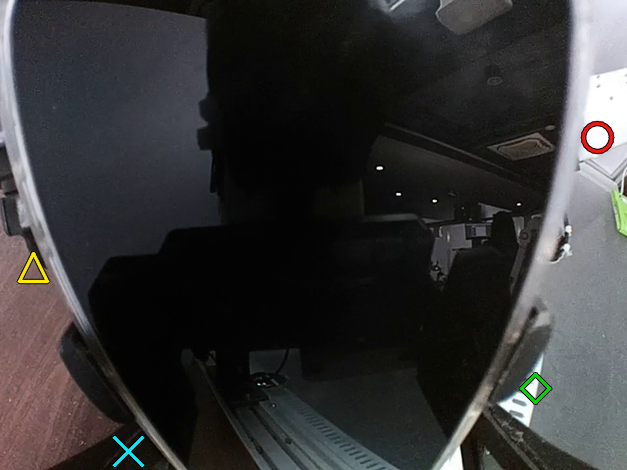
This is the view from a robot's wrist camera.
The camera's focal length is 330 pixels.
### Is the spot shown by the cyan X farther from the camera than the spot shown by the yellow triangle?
No

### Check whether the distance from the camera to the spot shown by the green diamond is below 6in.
No

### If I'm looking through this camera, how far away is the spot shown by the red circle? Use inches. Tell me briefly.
7.6in.

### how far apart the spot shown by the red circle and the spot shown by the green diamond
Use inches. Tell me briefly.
Around 9.0in, point to point.

